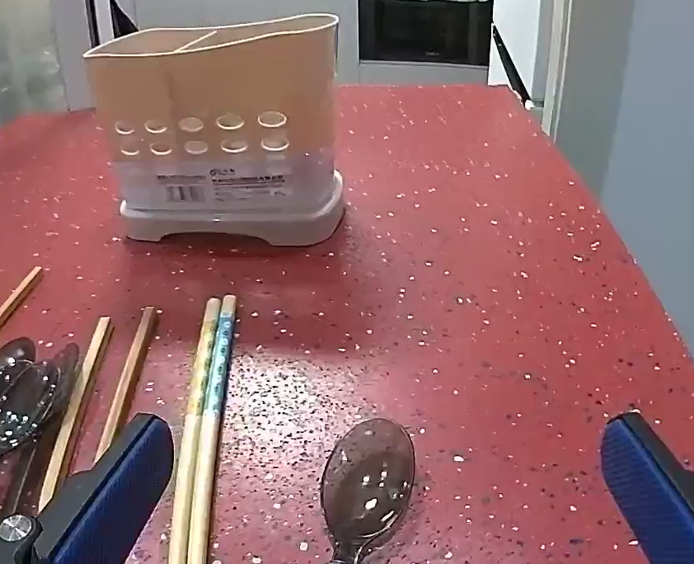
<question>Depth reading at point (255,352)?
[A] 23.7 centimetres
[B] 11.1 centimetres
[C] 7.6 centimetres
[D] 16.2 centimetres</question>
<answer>A</answer>
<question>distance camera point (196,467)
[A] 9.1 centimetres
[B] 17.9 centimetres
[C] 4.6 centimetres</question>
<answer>B</answer>
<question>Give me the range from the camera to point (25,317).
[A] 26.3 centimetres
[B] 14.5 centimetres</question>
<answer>A</answer>
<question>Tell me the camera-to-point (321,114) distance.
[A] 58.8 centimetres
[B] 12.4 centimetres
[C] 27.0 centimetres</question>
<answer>C</answer>
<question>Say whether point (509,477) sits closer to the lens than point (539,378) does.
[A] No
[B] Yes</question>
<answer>B</answer>
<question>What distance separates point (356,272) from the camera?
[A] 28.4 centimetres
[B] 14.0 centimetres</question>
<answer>A</answer>
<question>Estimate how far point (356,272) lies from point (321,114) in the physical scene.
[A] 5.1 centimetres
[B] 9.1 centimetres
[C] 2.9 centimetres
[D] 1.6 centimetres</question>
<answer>B</answer>
